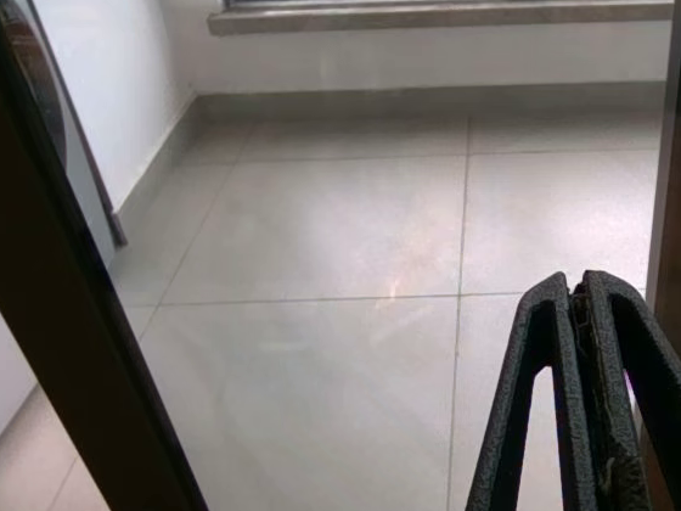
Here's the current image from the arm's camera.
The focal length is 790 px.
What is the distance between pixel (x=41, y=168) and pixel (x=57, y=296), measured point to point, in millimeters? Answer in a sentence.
The distance from pixel (x=41, y=168) to pixel (x=57, y=296) is 113 millimeters.
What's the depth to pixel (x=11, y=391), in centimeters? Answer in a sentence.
The estimated depth of pixel (x=11, y=391) from the camera is 138.1 centimeters.
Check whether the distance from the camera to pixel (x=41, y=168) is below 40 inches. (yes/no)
yes
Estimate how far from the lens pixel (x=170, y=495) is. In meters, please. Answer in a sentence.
Pixel (x=170, y=495) has a depth from the camera of 0.839 meters.
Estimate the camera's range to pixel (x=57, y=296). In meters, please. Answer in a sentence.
The camera sees pixel (x=57, y=296) at a depth of 0.694 meters.
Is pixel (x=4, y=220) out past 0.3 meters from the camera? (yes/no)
yes
